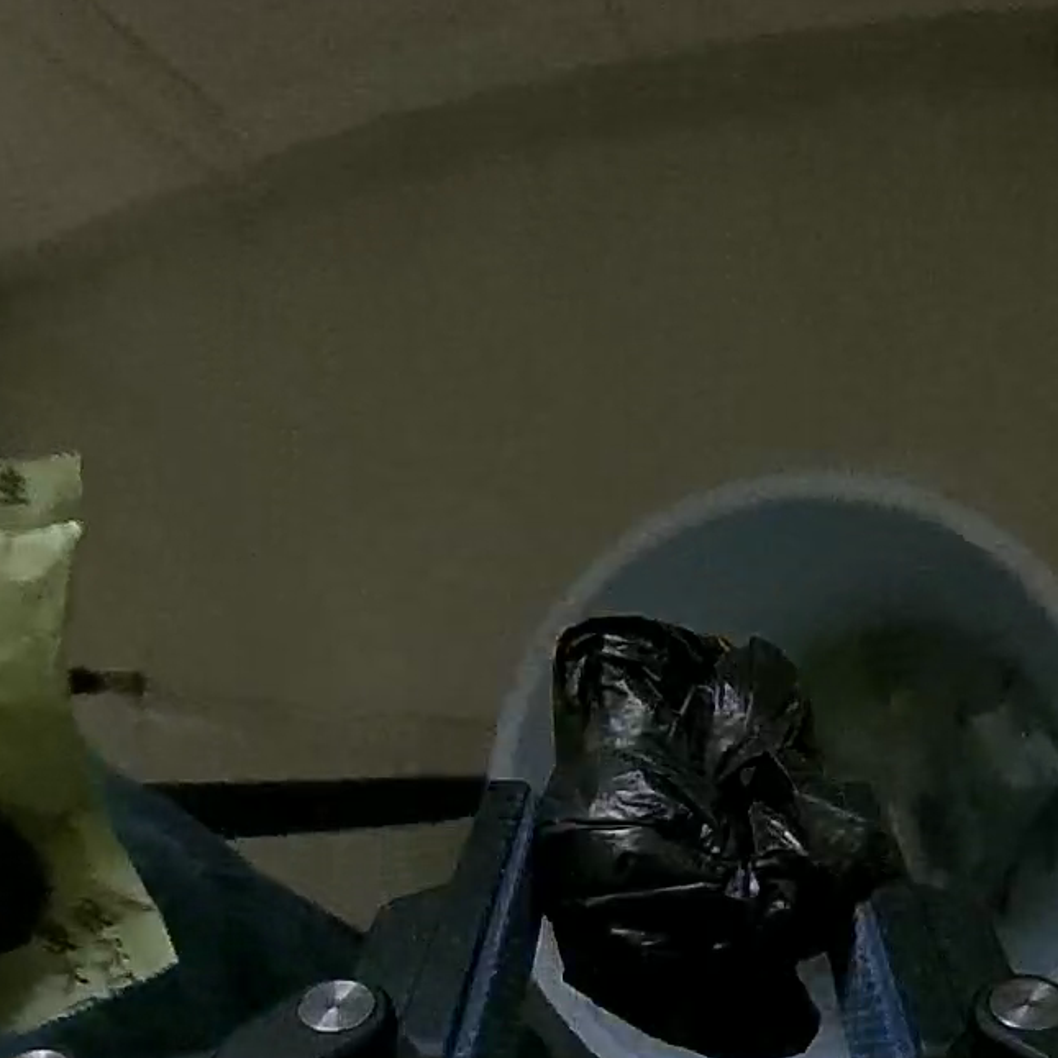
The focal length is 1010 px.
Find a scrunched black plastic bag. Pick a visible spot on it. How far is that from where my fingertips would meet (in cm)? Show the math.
Where the fingertips would meet: pixel (675, 846), depth ≈ 12.9 cm
Scrunched black plastic bag: pixel (702, 855), depth ≈ 11.1 cm
Ahead = object depth - fingertip depth = 11.1 - 12.9 = -1.8 cm
Right of the fingertips ≈ 0.3 cm
Down from the fingertips ≈ -0.4 cm
Straight-line distance = √(ahead² + right² + down²) = √((-1.8)² + 0.3² + (-0.4)²) = 1.9 cm
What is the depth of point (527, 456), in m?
0.721
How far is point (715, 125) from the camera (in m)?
0.715
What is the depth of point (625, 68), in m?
0.703
